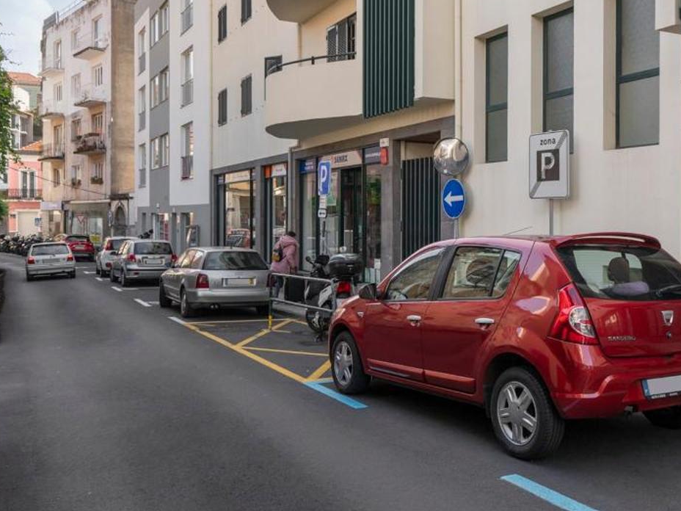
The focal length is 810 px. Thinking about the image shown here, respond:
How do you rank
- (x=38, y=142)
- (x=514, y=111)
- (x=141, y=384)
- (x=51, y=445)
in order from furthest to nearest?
1. (x=38, y=142)
2. (x=514, y=111)
3. (x=141, y=384)
4. (x=51, y=445)

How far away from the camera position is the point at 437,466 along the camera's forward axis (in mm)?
6140

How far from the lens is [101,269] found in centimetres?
3259

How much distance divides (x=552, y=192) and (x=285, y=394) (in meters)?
4.40

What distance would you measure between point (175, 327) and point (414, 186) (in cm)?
534

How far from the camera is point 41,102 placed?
220 ft

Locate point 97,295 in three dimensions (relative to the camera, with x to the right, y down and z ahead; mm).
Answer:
(-6805, 1114, 23850)

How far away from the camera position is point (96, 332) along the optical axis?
50.6ft

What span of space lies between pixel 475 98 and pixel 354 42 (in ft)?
18.5

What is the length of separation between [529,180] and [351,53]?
7319mm

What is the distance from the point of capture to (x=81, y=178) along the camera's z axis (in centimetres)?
5851

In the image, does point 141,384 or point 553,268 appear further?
point 141,384

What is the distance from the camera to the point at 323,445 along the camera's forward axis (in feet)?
22.6

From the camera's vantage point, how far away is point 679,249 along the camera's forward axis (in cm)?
965

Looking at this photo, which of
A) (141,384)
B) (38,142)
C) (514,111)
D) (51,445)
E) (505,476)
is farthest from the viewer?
(38,142)

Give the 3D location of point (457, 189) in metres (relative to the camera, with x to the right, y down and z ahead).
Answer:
(1.97, -1.10, 13.46)

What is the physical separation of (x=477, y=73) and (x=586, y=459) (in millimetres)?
9075

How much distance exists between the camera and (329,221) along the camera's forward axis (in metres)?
20.6

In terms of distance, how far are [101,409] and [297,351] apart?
160 inches

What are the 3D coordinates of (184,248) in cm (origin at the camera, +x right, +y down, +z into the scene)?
(-648, -32, 3517)

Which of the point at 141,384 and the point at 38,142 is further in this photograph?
the point at 38,142

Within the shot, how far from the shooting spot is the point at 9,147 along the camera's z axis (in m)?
28.6

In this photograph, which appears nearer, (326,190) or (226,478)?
(226,478)
